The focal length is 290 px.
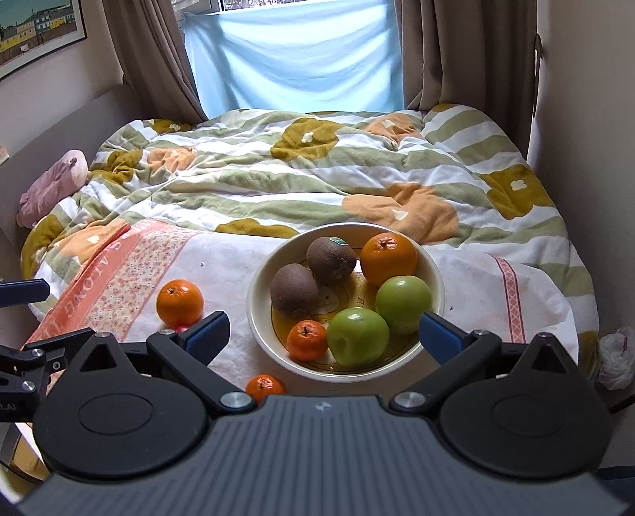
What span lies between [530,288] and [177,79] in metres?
1.678

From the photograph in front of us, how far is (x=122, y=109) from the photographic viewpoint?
4.032 ft

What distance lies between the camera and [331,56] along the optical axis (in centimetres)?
122.5

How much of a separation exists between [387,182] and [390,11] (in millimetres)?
930

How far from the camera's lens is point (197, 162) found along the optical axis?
1.006 m

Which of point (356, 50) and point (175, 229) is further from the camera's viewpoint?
point (356, 50)

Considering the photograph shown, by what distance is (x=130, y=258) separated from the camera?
41.1 centimetres

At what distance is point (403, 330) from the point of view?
0.242 m

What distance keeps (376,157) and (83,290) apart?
756mm

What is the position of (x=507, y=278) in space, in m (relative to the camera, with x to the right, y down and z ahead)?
(0.214, 0.040, 0.291)

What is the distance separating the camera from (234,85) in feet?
4.622

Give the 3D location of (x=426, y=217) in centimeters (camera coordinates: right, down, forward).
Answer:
(23.7, -5.9, 63.5)

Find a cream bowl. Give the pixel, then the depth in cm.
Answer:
(258, 317), 27.9 cm

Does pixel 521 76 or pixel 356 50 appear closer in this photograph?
pixel 521 76

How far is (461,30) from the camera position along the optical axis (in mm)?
787

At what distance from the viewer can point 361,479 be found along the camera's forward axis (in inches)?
1.32

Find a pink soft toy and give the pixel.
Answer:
(52, 186)

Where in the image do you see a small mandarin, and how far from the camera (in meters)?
(306, 339), 0.248 meters

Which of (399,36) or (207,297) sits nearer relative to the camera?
(207,297)

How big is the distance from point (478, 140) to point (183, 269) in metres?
0.917
